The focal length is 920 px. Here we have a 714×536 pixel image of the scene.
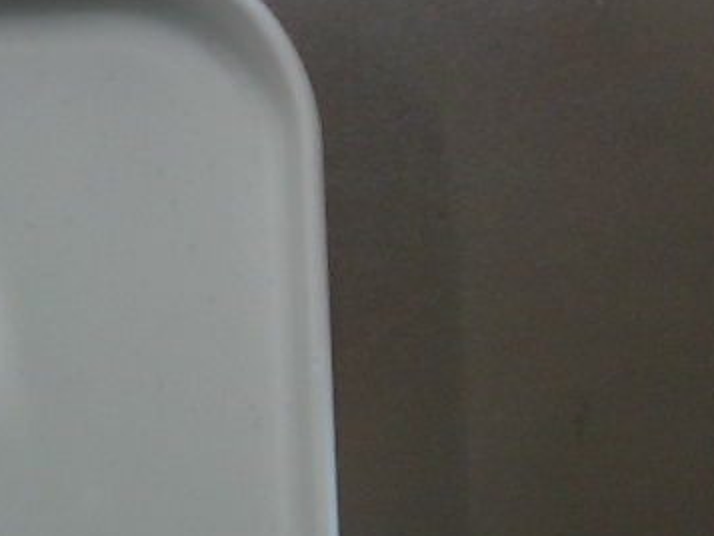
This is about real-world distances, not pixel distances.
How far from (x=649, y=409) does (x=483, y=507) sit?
0.032 m

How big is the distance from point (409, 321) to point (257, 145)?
1.51 inches

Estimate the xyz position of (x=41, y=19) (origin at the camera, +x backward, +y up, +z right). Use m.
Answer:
(-0.147, 0.041, -0.052)

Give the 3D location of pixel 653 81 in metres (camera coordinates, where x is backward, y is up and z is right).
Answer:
(-0.154, 0.030, 0.048)

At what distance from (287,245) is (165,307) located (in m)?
0.023

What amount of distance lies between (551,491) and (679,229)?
0.048 m

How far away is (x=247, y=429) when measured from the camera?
0.504ft

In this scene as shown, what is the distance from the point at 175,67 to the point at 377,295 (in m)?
0.050

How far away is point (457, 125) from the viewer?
152mm

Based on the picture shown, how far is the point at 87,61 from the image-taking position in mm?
148

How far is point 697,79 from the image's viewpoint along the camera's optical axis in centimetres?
15.4

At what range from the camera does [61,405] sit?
5.96 inches

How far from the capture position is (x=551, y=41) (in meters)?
0.152

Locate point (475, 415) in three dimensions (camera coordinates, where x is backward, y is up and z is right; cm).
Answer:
(-15.6, -2.4, 1.9)

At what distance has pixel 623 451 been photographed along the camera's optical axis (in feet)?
0.516

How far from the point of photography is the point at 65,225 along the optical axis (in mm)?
150

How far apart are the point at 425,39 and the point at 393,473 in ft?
0.235

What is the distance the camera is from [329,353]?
0.154 m
